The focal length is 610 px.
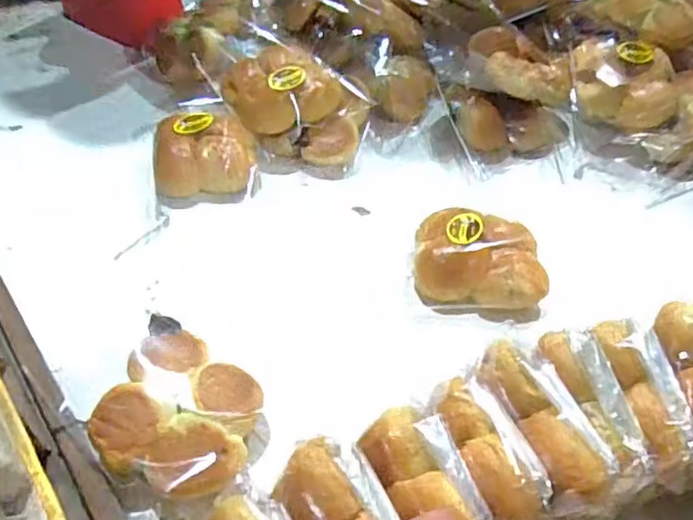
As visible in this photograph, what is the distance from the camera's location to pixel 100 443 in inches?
15.85

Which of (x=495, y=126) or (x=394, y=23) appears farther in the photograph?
(x=394, y=23)

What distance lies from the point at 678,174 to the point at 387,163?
300 millimetres

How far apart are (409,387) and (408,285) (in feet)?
0.322

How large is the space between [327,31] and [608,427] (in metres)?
0.540

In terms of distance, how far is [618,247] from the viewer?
60.7 cm

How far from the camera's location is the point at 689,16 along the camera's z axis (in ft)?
2.242

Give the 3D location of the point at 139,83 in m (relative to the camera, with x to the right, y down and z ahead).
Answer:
(-0.254, -0.217, 0.754)

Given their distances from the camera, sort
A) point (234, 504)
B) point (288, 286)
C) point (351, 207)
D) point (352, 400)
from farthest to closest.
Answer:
point (351, 207), point (288, 286), point (352, 400), point (234, 504)

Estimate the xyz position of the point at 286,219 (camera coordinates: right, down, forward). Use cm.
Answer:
(-5.9, -4.0, 60.3)

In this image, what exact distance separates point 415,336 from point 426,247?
0.077 m

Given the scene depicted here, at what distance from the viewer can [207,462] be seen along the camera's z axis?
40.0 centimetres

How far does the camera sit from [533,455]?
1.102 feet

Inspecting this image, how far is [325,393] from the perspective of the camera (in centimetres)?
49.1

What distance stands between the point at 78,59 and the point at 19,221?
0.297 meters

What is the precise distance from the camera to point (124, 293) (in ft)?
1.750

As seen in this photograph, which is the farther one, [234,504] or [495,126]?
[495,126]

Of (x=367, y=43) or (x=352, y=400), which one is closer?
(x=352, y=400)

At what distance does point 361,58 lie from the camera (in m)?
0.709

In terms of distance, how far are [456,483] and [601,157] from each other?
0.451 metres

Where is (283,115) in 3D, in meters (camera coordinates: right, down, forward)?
(-0.063, -0.144, 0.613)

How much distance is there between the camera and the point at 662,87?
642mm

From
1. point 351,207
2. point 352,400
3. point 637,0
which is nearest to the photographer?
point 352,400
